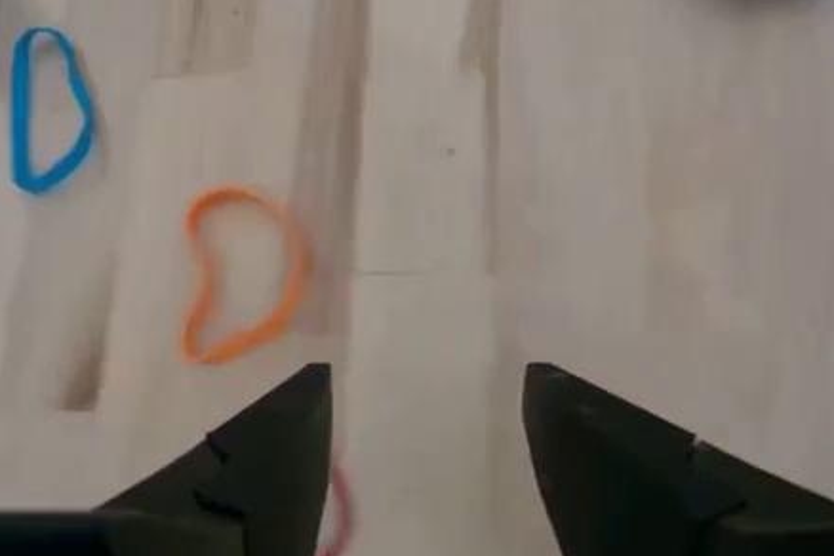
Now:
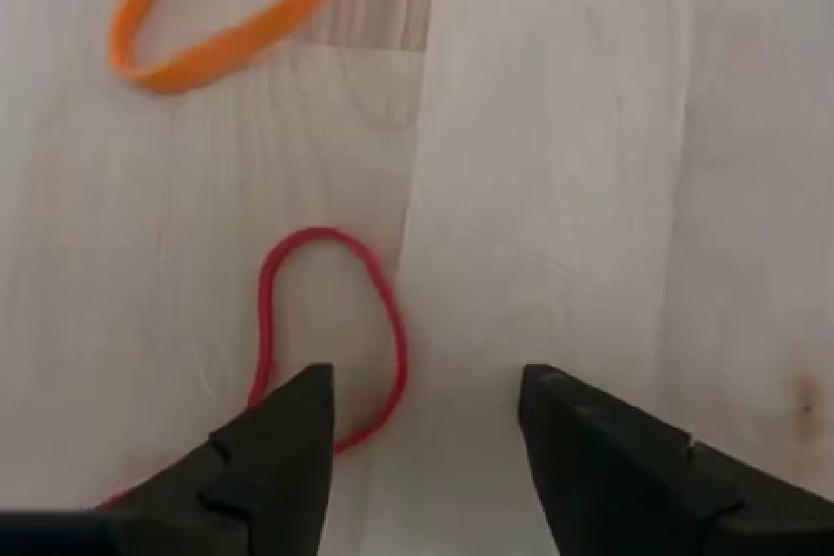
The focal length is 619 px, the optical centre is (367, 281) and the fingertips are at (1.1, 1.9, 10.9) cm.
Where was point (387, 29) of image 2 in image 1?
[328, 324]
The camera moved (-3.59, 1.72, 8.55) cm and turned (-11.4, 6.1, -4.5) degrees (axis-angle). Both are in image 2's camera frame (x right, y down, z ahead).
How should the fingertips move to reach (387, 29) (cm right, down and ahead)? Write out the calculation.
Same point in image 1: (328, 324)
Lens distortion: small
Without the rotation = (328, 324) rotated by (11.4, -6.1, 4.5) degrees = (262, 194)
Disparity in y = 194 - 29 = 165 px
Pixels from centre = 194 - 281 = -87 px
Depth = (focal length × move down - pixels from centre × move ahead) / disparity = (619 × 1.72 - (-87) × 8.55) / 165 = (1064.68 - (-743.85)) / 165 = 1808.53 / 165 = 11.0 cm
Right of the camera = (x - centre x) × depth / focal length = (387 - 367) × 11.0 / 619 = 0.4 cm
Down from the camera = (y - centre y) × depth / focal length = (29 - 281) × 11.0 / 619 = -4.5 cm
Offset = (right, down, depth) - fingertips = (0.4, -4.5, 11.0) - (1.1, 1.9, 10.9) = (-0.7, -6.4, 0.1) cm
Between the fingers? no
